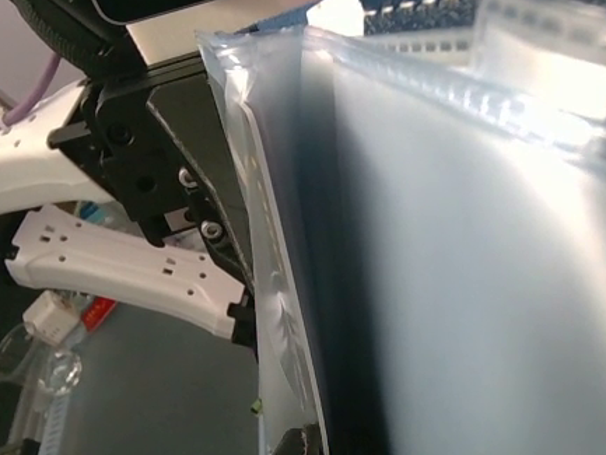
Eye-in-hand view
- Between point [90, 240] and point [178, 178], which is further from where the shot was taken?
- Point [90, 240]
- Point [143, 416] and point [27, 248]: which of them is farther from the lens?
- Point [143, 416]
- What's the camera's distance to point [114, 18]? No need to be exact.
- 167 millimeters
